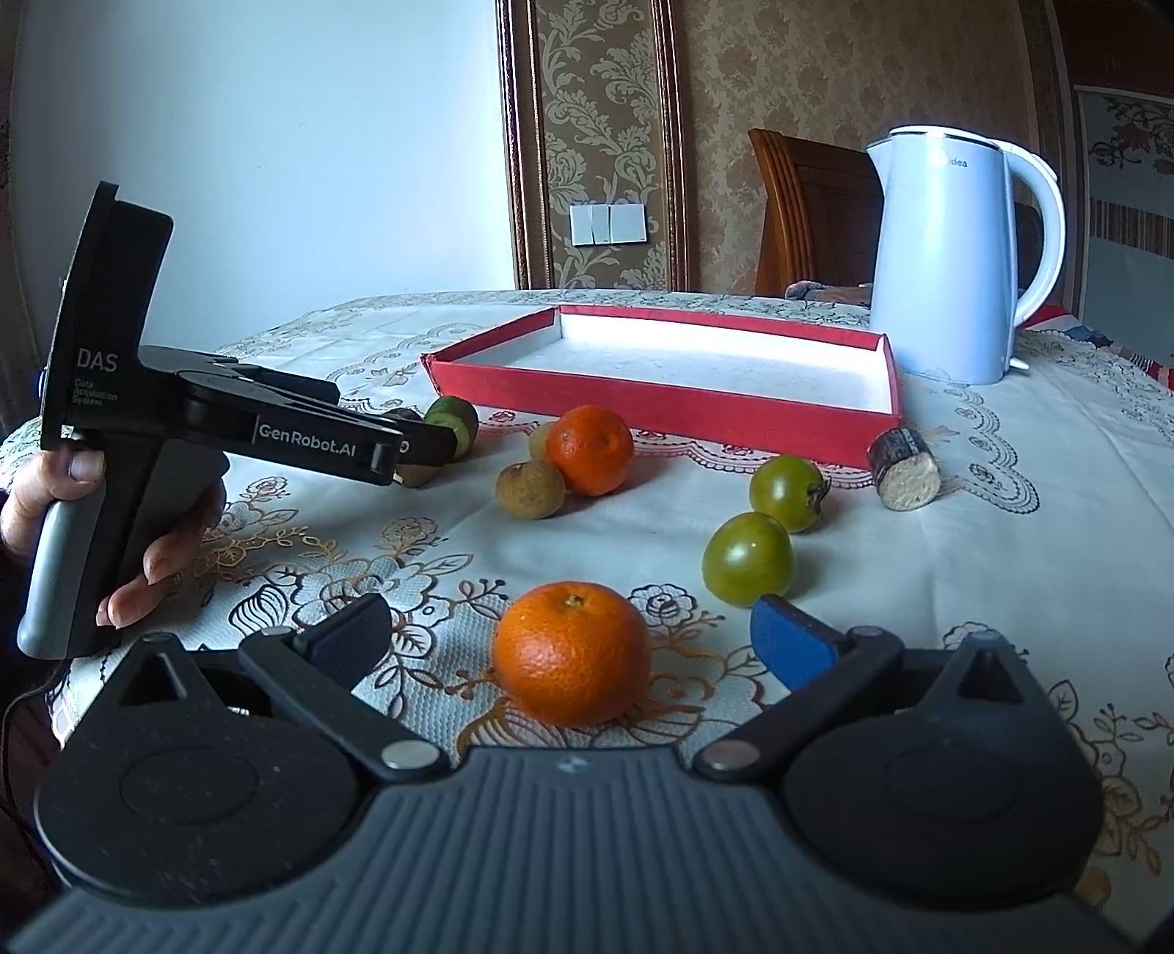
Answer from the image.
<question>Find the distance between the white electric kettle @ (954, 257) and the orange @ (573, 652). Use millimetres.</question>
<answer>471</answer>
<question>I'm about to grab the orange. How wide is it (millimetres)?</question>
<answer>42</answer>
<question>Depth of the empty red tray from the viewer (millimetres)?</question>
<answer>313</answer>
